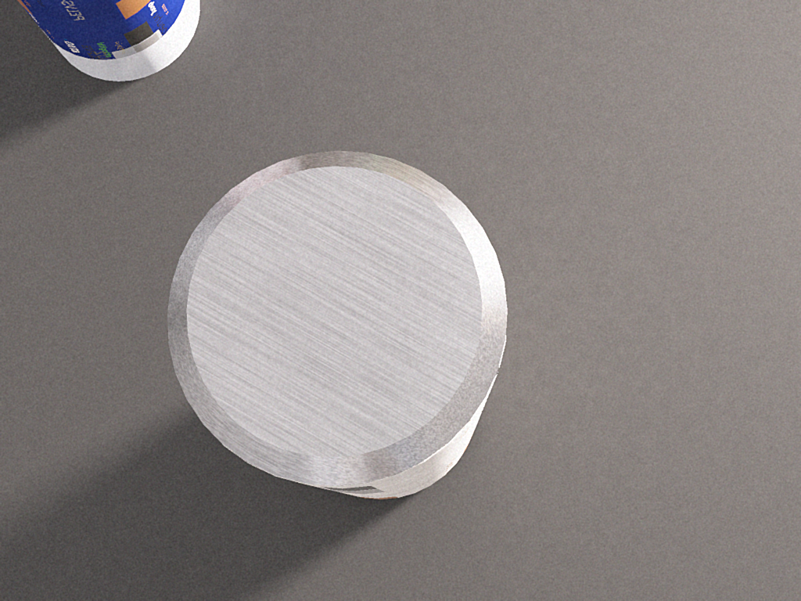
Between the spot at (x=323, y=238) and the spot at (x=224, y=519), the one that lies farther from the camera is the spot at (x=224, y=519).
Between the spot at (x=378, y=484) and the spot at (x=349, y=146), the one that lies farther from the camera is the spot at (x=349, y=146).
Between the spot at (x=470, y=230) and the spot at (x=159, y=427), the one that lies farther from the camera is the spot at (x=159, y=427).
